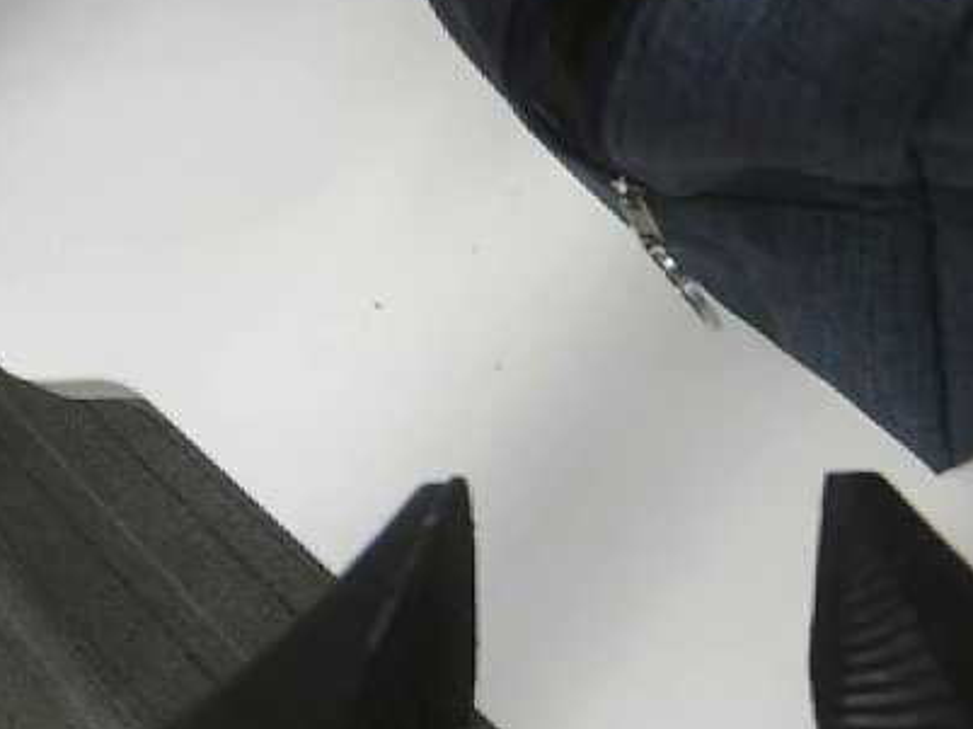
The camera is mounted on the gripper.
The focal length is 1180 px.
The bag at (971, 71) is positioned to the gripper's right.
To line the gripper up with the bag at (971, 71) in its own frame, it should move 0.041 metres to the right and 0.039 metres up.
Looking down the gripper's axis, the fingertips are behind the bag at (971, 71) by 0.043 metres.
